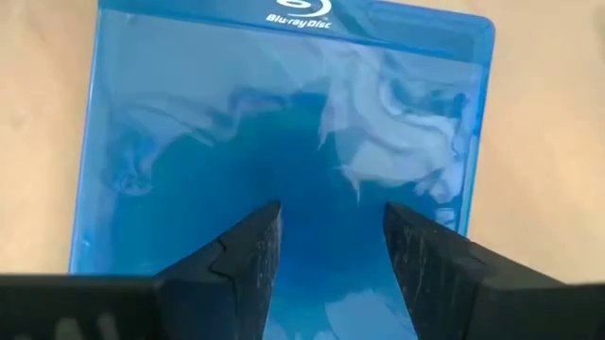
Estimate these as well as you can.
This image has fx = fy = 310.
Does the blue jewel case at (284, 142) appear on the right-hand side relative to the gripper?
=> No.
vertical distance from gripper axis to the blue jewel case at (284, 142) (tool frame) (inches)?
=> Up: 1.1 inches.
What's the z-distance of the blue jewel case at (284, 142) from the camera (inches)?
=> 4.1 inches.
